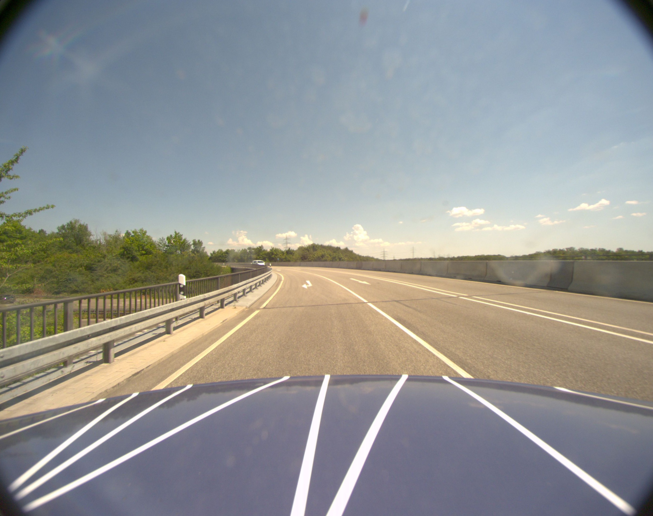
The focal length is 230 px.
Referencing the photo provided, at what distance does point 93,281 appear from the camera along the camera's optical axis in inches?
2048

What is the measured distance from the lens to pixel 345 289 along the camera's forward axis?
12.7 m

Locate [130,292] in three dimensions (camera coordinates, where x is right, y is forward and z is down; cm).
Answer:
(-4518, 5247, 720)

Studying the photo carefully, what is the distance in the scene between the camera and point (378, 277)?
20.1m

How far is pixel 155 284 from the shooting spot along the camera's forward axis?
5521cm

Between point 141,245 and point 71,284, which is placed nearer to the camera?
point 71,284

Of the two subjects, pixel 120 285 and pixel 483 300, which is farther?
pixel 120 285

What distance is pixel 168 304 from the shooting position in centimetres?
544

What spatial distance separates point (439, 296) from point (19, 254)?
55.2 ft

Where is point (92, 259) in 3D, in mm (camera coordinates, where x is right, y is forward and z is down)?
(-57533, 56048, -346)

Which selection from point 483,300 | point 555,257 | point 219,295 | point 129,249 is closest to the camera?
point 219,295

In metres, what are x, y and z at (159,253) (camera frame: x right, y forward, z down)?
(-46.96, 64.02, -1.92)

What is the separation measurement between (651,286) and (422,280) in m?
9.53

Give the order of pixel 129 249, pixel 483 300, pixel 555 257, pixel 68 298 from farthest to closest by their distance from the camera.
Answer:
pixel 129 249, pixel 68 298, pixel 555 257, pixel 483 300

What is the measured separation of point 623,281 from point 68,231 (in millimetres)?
103541

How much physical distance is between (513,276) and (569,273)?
8.21 ft

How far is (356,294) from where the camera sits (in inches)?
431

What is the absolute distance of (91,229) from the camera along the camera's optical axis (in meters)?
60.2

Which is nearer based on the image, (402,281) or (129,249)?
(402,281)

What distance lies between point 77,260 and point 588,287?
8552cm

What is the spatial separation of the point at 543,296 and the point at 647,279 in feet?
8.05

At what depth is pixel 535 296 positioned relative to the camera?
863 centimetres

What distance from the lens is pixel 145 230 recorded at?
215 feet
